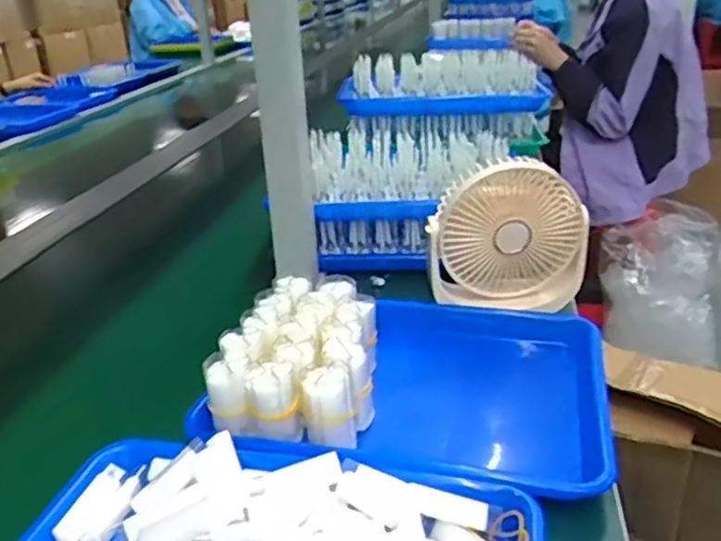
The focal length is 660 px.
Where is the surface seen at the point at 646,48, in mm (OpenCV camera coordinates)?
(577, -448, 1327)

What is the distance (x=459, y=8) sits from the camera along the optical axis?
2.032m

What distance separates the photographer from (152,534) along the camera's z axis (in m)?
0.429

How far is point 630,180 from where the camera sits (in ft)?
5.170

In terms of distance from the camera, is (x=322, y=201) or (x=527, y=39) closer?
(x=322, y=201)

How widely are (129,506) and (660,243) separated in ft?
4.883

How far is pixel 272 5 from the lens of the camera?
624 mm

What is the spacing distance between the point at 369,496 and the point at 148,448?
0.574 ft

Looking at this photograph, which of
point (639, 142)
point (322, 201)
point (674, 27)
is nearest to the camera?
point (322, 201)

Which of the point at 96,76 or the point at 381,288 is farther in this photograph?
the point at 96,76

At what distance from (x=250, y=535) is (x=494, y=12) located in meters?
1.850

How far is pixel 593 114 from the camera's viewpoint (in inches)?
58.89

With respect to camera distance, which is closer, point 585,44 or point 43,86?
point 585,44

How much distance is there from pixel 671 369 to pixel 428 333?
48.5 centimetres

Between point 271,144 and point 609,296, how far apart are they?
1.259 m

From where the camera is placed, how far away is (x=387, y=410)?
0.629 metres

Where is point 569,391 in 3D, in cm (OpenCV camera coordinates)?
(19.4, 11.2, 61.0)

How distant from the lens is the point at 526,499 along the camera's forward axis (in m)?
0.437

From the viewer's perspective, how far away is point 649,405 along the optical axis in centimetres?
85.2

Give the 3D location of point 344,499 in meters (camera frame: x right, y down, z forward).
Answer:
(-0.011, 0.152, 0.436)

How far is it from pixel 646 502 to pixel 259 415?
0.423 meters

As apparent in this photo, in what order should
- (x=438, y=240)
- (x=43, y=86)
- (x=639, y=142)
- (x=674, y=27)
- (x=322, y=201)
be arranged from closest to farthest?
(x=438, y=240), (x=322, y=201), (x=674, y=27), (x=639, y=142), (x=43, y=86)

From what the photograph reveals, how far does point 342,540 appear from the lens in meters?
0.415
